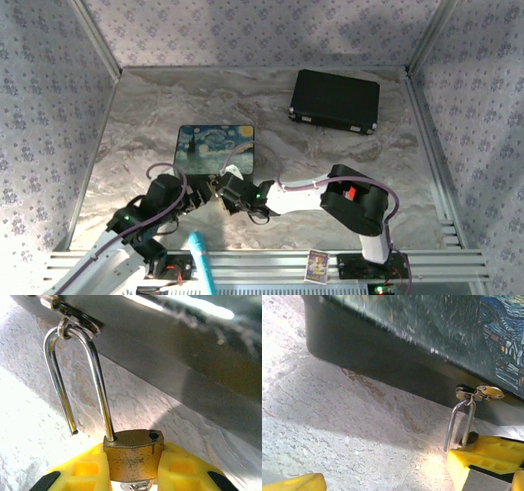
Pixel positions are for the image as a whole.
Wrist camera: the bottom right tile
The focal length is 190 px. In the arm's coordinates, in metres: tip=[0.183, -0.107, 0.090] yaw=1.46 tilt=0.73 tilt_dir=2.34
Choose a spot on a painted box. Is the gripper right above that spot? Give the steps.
Painted box: pixel (426, 324)
Going straight down, the gripper lands at: (370, 459)
Gap right in the picture ≈ 0.002 m
Gap up in the picture ≈ 0.079 m
Picture right, in the arm's axes = (cos(yaw), sin(yaw)) = (cos(1.46), sin(1.46)) = (0.111, 0.994)
Picture up, in the arm's axes = (-sin(yaw), cos(yaw)) = (-0.994, 0.111)
Move = gap right * picture right + gap up * picture up = 0.002 * (0.111, 0.994) + 0.079 * (-0.994, 0.111) = (-0.078, 0.011) m
Target = tip + move = (0.183, -0.107) + (-0.078, 0.011) = (0.105, -0.096) m
Length of the move = sqrt((-0.078)^2 + 0.011^2) = 0.079 m
Lined up (within 0.02 m)? 0.079 >= 0.02, so no
